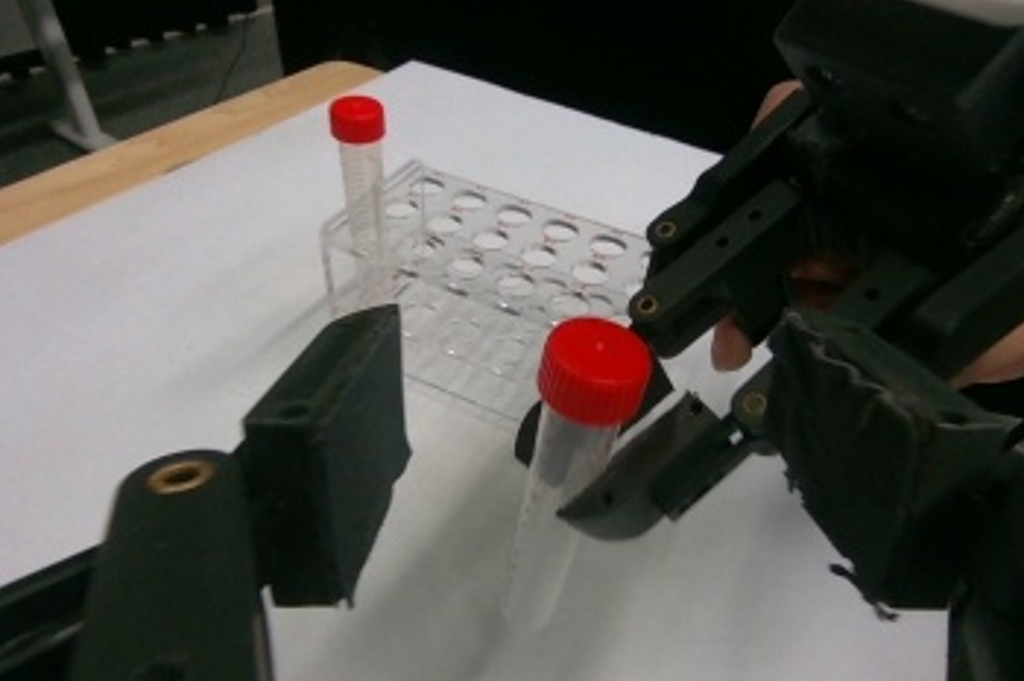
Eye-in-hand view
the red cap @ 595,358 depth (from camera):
4.7 inches
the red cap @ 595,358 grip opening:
0.8 inches
